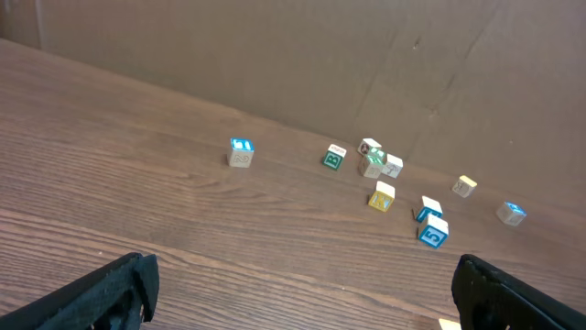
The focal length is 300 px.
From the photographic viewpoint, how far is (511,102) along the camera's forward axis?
1.927ft

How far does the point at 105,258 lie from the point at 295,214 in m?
0.21

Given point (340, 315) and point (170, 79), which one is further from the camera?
point (170, 79)

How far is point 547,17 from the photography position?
51.2 centimetres

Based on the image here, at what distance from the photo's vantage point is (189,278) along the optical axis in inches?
10.32

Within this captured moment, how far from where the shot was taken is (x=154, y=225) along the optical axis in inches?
11.73

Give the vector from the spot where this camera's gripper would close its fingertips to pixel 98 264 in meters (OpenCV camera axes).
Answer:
(-0.163, 0.049, 0.151)

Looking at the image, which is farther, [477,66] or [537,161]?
[537,161]

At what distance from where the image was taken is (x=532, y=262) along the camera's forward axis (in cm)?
46.4

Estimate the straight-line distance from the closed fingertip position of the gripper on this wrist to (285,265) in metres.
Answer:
0.23

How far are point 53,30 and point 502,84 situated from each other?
875mm

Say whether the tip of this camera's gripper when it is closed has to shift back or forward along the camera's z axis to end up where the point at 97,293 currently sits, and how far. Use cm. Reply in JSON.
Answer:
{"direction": "back", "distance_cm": 2.5}

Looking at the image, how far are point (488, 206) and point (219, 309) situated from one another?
1.870 feet

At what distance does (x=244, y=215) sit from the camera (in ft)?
1.15

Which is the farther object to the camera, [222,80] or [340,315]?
[222,80]

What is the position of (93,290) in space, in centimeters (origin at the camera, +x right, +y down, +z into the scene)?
(-4.7, 2.9, 6.9)

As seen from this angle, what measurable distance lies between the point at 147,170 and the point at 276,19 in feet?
1.15

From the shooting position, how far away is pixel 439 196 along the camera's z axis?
0.56 m

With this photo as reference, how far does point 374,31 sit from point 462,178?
336mm

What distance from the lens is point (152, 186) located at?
0.34 m

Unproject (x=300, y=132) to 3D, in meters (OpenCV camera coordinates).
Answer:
(0.013, -0.068, 0.609)

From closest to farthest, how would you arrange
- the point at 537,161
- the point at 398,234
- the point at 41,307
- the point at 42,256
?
1. the point at 41,307
2. the point at 42,256
3. the point at 398,234
4. the point at 537,161

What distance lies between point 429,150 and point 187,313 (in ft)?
1.91

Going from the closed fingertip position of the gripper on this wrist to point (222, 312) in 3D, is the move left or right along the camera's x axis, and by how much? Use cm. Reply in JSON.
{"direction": "left", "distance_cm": 5.9}

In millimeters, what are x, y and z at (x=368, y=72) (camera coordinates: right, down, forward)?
(143, -178, 571)

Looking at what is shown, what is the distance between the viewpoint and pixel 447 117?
2.000ft

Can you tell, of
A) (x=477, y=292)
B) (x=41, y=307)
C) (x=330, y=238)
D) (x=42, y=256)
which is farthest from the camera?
(x=330, y=238)
